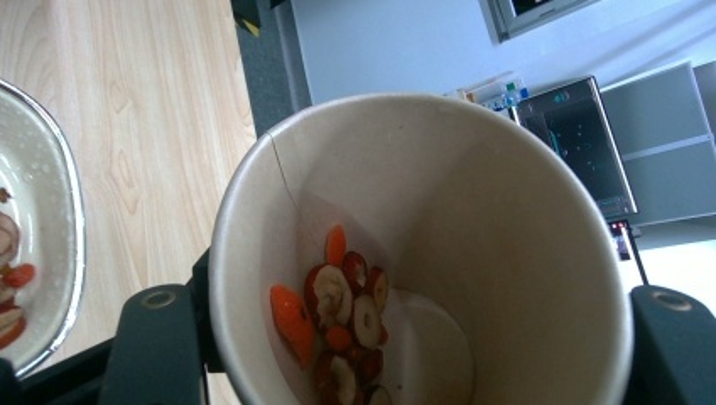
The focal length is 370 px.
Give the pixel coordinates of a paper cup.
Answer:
[423,253]

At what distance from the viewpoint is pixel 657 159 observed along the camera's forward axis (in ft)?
5.407

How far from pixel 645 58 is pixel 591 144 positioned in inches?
14.84

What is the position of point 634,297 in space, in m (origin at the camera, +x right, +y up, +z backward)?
(0.050, -0.017, -0.066)

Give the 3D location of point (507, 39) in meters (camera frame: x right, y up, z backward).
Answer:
(0.532, 0.576, -1.290)

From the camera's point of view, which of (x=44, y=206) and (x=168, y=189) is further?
(x=168, y=189)

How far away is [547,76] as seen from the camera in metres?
1.434

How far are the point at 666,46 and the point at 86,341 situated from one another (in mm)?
1895

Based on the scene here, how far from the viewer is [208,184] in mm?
418

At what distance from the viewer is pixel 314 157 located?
0.308ft

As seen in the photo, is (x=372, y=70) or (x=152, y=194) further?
(x=372, y=70)

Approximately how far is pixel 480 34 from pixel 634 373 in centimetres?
148.4

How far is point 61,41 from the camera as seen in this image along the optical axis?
0.319m

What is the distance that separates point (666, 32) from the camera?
126.8 centimetres

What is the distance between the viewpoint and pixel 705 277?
1.656 meters

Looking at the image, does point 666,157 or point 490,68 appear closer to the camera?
point 490,68

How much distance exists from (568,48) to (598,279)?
142.3 centimetres

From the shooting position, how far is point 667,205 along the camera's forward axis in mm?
1646
